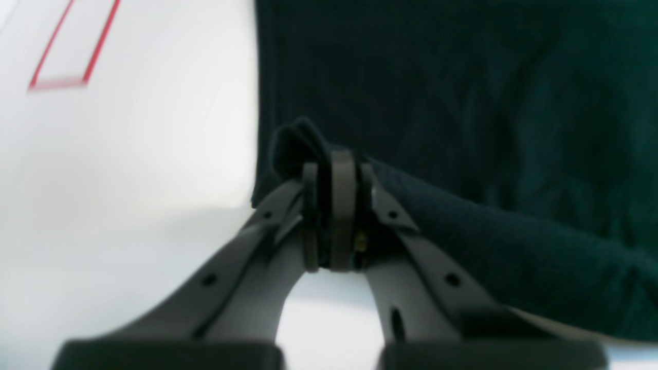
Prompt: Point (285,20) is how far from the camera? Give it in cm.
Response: 31.5 cm

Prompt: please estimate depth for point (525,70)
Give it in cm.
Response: 24.4 cm

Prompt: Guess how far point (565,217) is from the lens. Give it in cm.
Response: 19.8 cm

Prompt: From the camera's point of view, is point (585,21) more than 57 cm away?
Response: no

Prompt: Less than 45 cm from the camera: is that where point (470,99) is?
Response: yes

